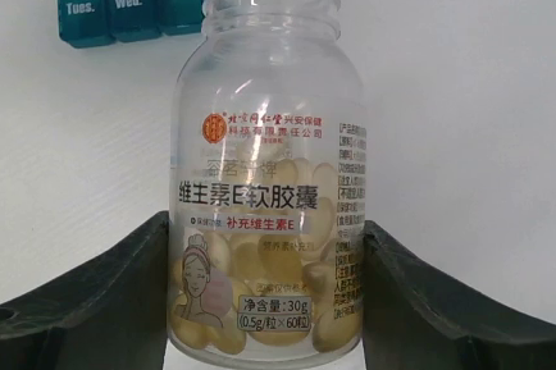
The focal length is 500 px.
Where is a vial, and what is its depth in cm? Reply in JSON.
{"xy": [268, 156], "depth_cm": 10.8}
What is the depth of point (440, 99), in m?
0.305
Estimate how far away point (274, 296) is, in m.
0.107
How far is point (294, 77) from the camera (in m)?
0.112
